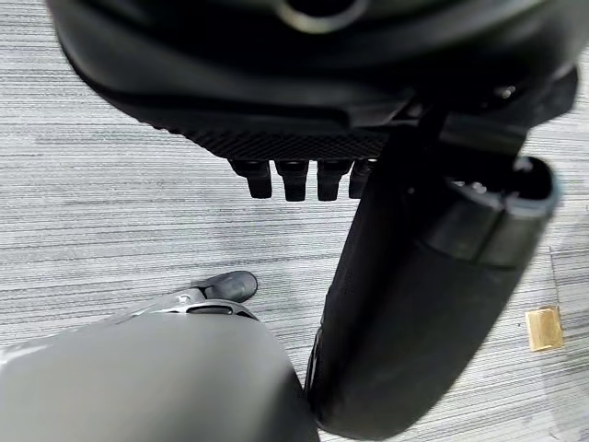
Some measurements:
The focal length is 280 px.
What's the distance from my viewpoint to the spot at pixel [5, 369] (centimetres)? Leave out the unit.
10.4
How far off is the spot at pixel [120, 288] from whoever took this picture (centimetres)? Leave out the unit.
53.9
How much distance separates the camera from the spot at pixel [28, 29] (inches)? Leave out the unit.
21.4
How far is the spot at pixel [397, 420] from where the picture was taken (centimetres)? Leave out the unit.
7.0
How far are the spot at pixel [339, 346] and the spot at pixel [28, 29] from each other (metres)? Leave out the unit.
0.867
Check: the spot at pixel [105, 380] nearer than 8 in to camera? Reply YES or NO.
YES
